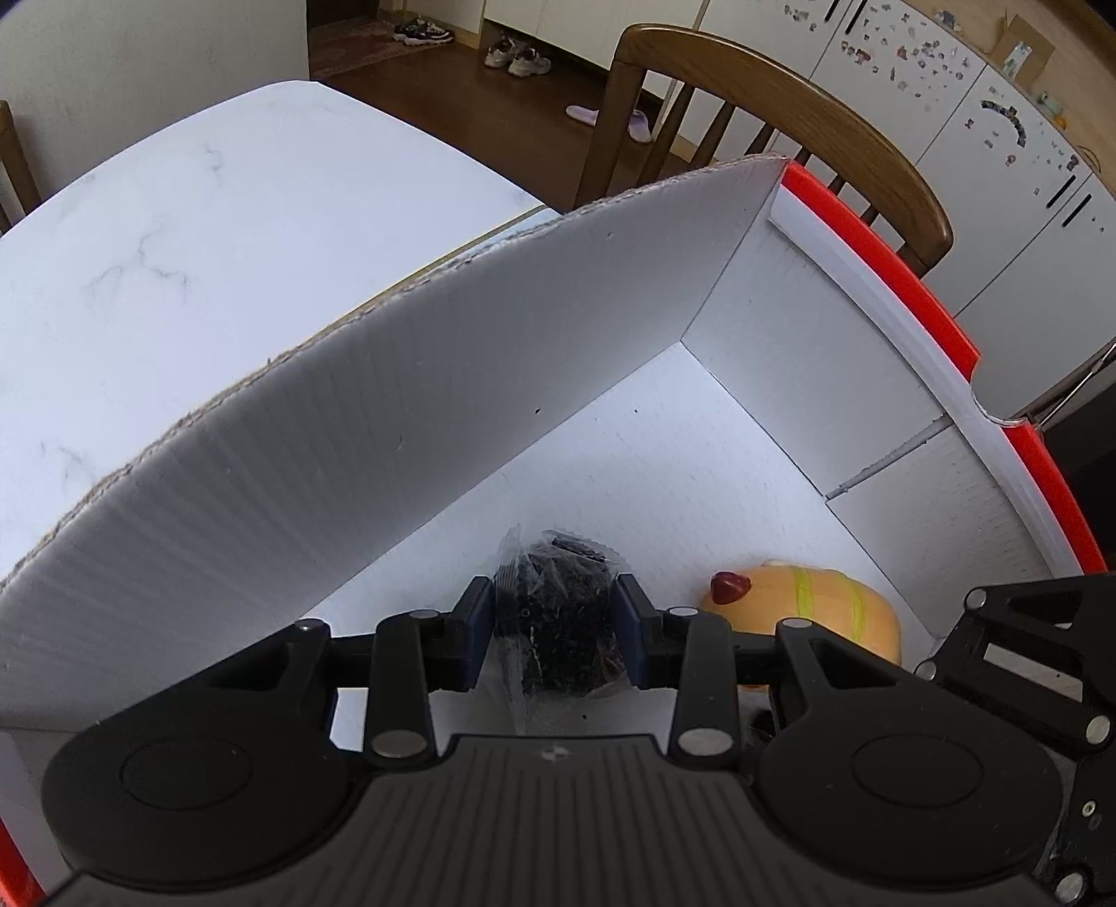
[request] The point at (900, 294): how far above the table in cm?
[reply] 10.3
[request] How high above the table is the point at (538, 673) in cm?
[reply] 2.9
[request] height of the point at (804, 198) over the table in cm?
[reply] 10.3
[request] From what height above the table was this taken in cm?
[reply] 17.8
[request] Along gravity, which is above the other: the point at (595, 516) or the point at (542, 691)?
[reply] point at (542, 691)
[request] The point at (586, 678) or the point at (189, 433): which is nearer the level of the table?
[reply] point at (586, 678)
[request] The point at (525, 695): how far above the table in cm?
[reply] 2.5
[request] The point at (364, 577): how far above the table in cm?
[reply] 0.0
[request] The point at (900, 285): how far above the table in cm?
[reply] 10.5
